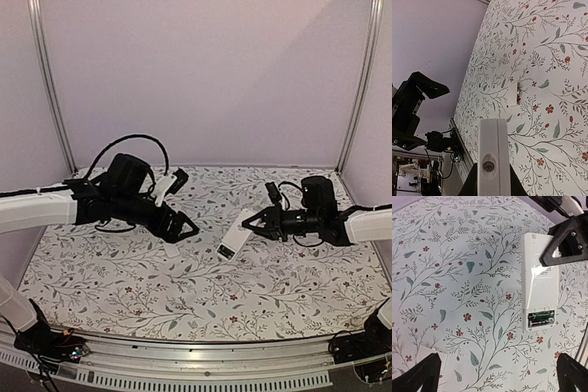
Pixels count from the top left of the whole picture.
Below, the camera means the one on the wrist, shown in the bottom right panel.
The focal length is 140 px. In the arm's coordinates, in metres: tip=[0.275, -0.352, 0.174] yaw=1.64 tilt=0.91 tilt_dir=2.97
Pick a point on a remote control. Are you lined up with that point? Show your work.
Remote control: at (539, 283)
Where the gripper would land if lowered straight down: (472, 357)
Gap right in the image ≈ 0.067 m
Gap up in the image ≈ 0.095 m
Image right, in the arm's axes = (cos(yaw), sin(yaw)) = (cos(1.64), sin(1.64)) = (-0.069, 0.998)
Image up, in the arm's axes = (-sin(yaw), cos(yaw)) = (-0.998, -0.069)
Move = gap right * image right + gap up * image up = 0.067 * (-0.069, 0.998) + 0.095 * (-0.998, -0.069) = (-0.099, 0.060) m
Target = tip + move = (0.275, -0.352) + (-0.099, 0.060) = (0.176, -0.292) m
Distance to move = sqrt((-0.099)^2 + 0.060^2) = 0.116 m
Lined up (within 0.02 m)? 0.116 >= 0.02, so no
